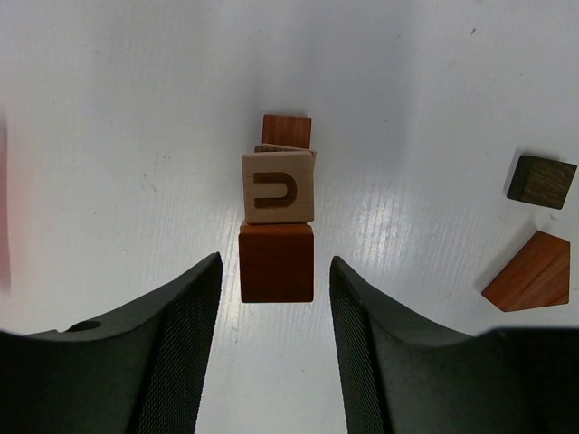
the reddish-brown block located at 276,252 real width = 1.2 in.
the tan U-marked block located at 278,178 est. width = 1.1 in.
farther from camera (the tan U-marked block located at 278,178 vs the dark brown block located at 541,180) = The dark brown block.
